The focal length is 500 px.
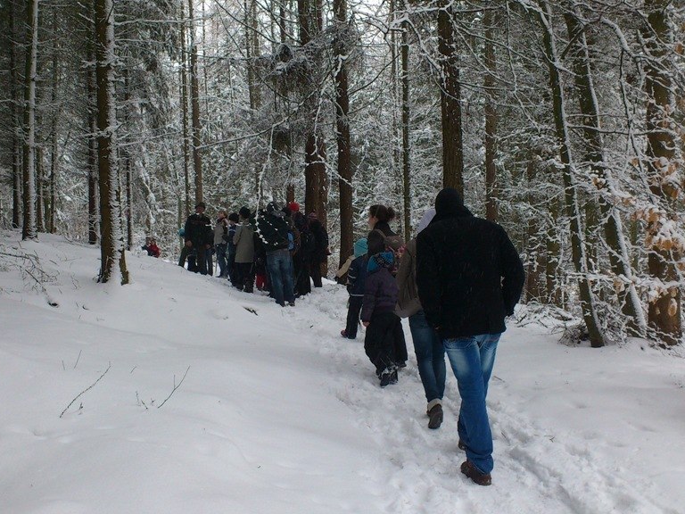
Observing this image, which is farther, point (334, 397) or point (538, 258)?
point (538, 258)

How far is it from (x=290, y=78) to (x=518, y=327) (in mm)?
5649

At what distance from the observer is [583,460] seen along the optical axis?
393 cm

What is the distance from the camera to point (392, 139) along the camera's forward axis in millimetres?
18040

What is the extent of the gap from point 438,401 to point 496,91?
6.23 m

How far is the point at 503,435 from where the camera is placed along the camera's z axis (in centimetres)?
467

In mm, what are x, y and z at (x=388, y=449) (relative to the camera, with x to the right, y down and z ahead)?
(399, 1695, 4410)

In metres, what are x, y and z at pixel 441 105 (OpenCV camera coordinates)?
(1.53, -2.34, 7.78)

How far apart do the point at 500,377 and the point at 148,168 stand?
20322 mm

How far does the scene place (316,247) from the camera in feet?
41.3

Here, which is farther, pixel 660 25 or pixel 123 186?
pixel 123 186

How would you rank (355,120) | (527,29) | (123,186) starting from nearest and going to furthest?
1. (527,29)
2. (355,120)
3. (123,186)

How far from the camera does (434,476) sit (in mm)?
3847

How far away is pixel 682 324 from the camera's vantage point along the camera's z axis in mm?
7403

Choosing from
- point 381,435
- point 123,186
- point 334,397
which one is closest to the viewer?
point 381,435

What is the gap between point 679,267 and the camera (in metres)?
3.99

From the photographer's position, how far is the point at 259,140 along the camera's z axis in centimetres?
1244

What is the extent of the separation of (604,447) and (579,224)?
3321 millimetres

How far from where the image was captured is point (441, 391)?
526 cm

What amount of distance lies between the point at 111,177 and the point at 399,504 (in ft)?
27.9

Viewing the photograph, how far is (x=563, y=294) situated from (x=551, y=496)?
4.08m

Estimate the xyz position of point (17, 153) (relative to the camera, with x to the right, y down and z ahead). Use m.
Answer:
(-10.77, -3.44, 15.83)
